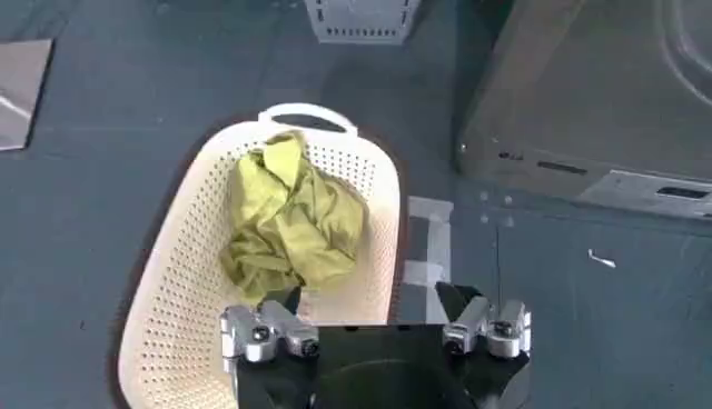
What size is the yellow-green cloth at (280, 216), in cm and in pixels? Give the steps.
Physical size ≈ 21.7 cm
Edges: (243, 156), (324, 285)
Size in pixels = sqrt((324 - 243)^2 + (285 - 156)^2) = 152 px
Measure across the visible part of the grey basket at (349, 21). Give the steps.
Physical size ≈ 21.2 cm
Edges: (312, 22), (413, 22)
Size in pixels = 413 - 312 = 101 px
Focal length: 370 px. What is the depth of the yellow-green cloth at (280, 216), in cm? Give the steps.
Depth = focal length * physical size / size in pixels = 370 * 21.7 / 152 = 52.8 cm
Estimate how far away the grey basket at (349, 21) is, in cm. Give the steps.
Depth = focal length * physical size / size in pixels = 370 * 21.2 / 101 = 77.7 cm
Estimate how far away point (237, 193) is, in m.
0.52
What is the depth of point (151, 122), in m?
0.75
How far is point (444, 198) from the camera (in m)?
0.68
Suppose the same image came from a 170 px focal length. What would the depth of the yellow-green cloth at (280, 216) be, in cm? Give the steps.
Depth = focal length * physical size / size in pixels = 170 * 21.7 / 152 = 24.3 cm
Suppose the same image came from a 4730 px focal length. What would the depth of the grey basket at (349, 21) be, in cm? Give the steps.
Depth = focal length * physical size / size in pixels = 4730 * 21.2 / 101 = 992.8 cm
